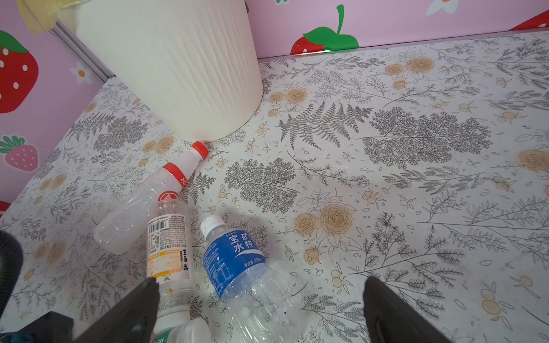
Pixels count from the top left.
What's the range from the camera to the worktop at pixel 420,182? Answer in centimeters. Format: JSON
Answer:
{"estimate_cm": 28.7}
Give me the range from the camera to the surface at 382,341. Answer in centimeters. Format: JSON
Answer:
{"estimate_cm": 8.5}
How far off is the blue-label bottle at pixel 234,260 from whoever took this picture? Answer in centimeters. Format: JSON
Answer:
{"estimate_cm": 22.4}
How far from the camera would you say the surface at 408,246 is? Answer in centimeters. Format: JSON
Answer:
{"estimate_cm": 25.5}
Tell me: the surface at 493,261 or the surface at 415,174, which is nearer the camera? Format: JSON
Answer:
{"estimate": "surface at 493,261"}
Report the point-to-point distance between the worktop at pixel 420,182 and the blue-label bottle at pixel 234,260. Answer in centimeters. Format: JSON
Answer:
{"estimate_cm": 25.1}
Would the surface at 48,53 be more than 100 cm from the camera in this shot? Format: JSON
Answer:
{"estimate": false}
